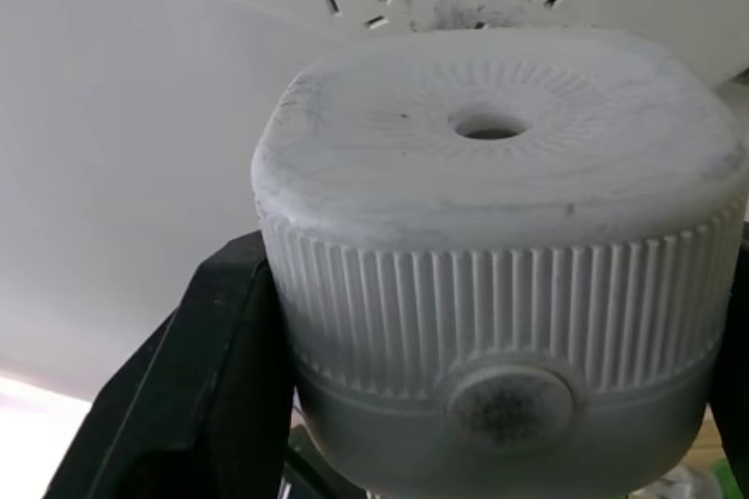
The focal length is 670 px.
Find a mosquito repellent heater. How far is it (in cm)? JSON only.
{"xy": [497, 263], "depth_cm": 6.4}
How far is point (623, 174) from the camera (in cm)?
6.7
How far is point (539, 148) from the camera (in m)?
0.074
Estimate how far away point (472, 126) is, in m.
0.087
